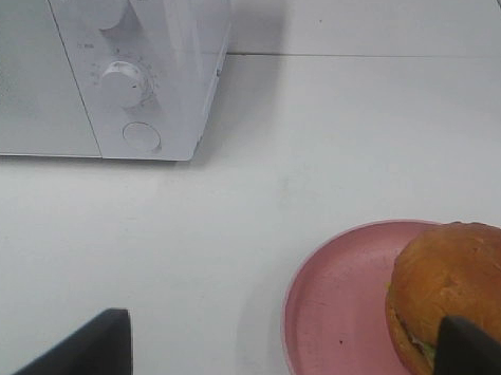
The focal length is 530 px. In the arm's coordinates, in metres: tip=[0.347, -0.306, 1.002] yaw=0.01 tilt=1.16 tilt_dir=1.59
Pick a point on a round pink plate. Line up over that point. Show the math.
Round pink plate: at (320, 337)
Spot straight below the gripper: below the image
Error right in the image ≈ 0.028 m
Error up in the image ≈ 0.158 m
Image right, in the arm's axes = (cos(yaw), sin(yaw)) = (cos(0.01), sin(0.01)) = (1.000, 0.010)
Image up, in the arm's axes = (-sin(yaw), cos(yaw)) = (-0.010, 1.000)
Move = error right * image right + error up * image up = 0.028 * (1.000, 0.010) + 0.158 * (-0.010, 1.000) = (0.026, 0.158) m
Goal = tip + move = (0.347, -0.306) + (0.026, 0.158) = (0.373, -0.148) m
Length of the move = sqrt(0.026^2 + 0.158^2) = 0.160 m
Already lined up (within 0.02 m)? 0.160 >= 0.02, so no
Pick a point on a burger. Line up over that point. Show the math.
Burger: at (474, 289)
Spot straight below the gripper: below the image
Error right in the image ≈ 0.114 m
Error up in the image ≈ 0.130 m
Image right, in the arm's axes = (cos(yaw), sin(yaw)) = (cos(0.01), sin(0.01)) = (1.000, 0.010)
Image up, in the arm's axes = (-sin(yaw), cos(yaw)) = (-0.010, 1.000)
Move = error right * image right + error up * image up = 0.114 * (1.000, 0.010) + 0.130 * (-0.010, 1.000) = (0.113, 0.131) m
Goal = tip + move = (0.347, -0.306) + (0.113, 0.131) = (0.460, -0.175) m
Length of the move = sqrt(0.113^2 + 0.131^2) = 0.173 m
Already lined up (within 0.02 m)? 0.173 >= 0.02, so no
